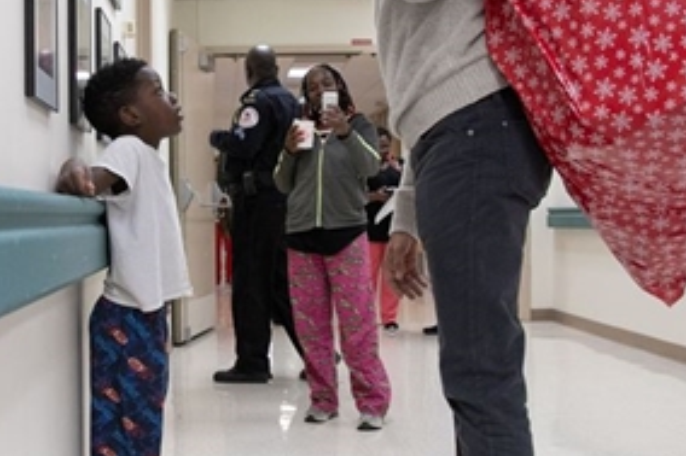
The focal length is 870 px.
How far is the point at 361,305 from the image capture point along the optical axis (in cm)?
327

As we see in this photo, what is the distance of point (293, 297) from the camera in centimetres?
341

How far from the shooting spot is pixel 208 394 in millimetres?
3842

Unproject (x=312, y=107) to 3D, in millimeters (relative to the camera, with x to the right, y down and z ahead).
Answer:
(-136, -501, 3632)

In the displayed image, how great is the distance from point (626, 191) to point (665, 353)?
159 inches

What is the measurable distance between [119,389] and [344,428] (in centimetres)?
178

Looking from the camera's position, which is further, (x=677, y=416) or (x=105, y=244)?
(x=677, y=416)

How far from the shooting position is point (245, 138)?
3.88 metres

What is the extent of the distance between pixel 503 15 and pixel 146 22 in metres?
3.13

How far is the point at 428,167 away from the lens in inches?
62.7

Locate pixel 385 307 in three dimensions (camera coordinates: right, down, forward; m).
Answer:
(0.28, 0.59, 6.62)

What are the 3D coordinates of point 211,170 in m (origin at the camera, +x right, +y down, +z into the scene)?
(-0.91, -0.40, 5.92)

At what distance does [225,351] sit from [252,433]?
2.04 metres

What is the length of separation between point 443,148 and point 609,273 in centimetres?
475

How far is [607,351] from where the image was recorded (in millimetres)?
5564

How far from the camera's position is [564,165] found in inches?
60.8

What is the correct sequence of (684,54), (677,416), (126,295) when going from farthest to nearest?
1. (677,416)
2. (126,295)
3. (684,54)

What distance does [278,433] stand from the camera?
3205 millimetres

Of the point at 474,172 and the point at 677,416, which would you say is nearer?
the point at 474,172

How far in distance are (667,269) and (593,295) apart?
4.79 m

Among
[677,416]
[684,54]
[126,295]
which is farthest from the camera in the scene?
[677,416]

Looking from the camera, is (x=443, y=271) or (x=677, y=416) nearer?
(x=443, y=271)

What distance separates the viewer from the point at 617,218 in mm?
1642
